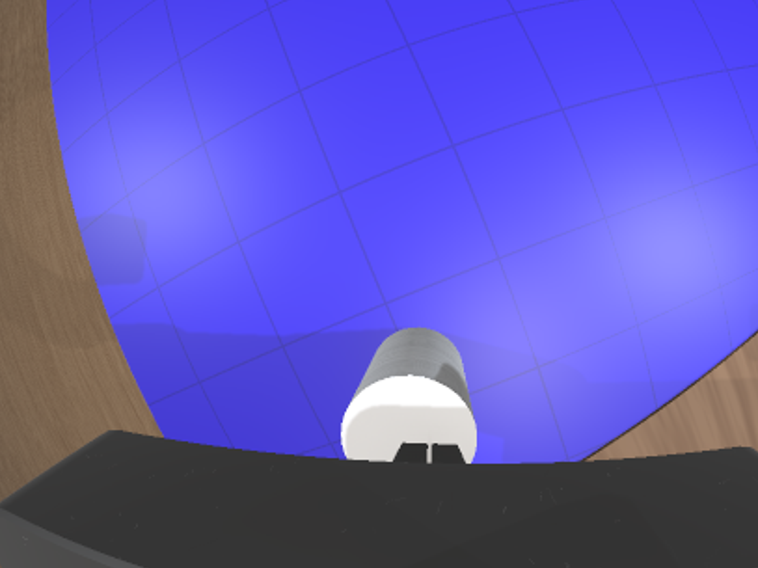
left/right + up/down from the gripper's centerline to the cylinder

0.5 cm to the left, 1.9 cm up

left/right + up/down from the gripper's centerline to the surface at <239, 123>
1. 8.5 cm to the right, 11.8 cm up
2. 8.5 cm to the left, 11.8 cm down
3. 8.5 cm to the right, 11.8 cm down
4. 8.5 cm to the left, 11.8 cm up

4. 8.5 cm to the left, 11.8 cm up

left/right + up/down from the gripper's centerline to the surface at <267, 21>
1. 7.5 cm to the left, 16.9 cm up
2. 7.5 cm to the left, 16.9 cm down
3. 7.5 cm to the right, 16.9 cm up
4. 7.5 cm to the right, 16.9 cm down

1. 7.5 cm to the left, 16.9 cm up

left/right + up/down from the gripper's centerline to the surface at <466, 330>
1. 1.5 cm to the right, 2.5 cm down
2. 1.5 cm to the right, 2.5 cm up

2. 1.5 cm to the right, 2.5 cm up

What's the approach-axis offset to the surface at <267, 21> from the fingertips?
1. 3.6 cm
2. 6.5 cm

2. 6.5 cm

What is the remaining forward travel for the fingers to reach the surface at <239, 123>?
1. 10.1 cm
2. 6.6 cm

2. 6.6 cm

